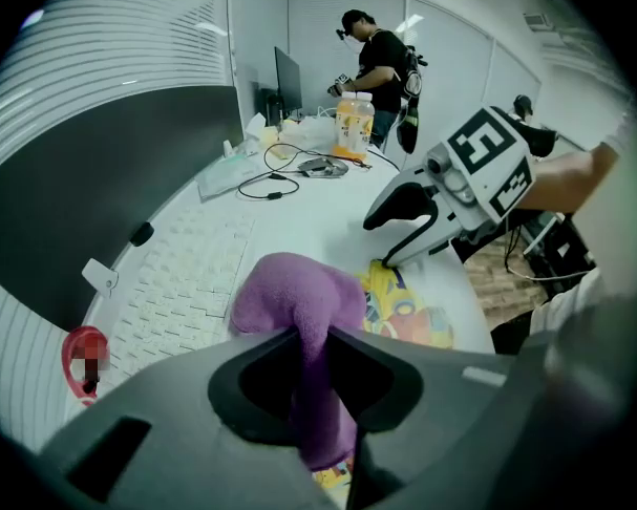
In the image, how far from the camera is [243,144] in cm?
46.6

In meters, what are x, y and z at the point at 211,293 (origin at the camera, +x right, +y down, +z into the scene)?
(-0.104, 0.038, 0.134)

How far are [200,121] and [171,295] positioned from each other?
1.590 feet

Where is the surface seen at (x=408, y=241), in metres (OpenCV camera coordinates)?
(0.103, -0.014, 0.167)

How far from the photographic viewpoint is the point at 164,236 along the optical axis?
0.158m

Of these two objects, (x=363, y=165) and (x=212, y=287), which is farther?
(x=363, y=165)

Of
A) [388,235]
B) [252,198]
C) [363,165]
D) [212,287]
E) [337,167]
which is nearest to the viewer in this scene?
[212,287]

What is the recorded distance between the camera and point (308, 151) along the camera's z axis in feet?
1.434

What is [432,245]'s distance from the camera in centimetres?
14.8

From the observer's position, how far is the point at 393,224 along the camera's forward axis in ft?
0.850

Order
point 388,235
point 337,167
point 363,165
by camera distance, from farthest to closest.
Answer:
point 363,165, point 337,167, point 388,235

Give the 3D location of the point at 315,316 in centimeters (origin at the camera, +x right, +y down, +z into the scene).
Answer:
(-0.2, 4.0, 10.0)

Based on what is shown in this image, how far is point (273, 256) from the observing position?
4.82 inches

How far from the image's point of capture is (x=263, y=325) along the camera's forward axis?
4.26 inches

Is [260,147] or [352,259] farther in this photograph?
[260,147]

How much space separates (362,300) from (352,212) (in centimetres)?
18.4

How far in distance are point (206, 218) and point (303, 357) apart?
0.722 feet

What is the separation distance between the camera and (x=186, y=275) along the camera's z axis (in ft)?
0.451

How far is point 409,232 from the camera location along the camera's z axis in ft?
0.814

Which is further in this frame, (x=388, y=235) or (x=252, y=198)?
(x=252, y=198)

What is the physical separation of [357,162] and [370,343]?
1.600ft

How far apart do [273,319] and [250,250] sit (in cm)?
12.8

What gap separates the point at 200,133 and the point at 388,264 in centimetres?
55.9
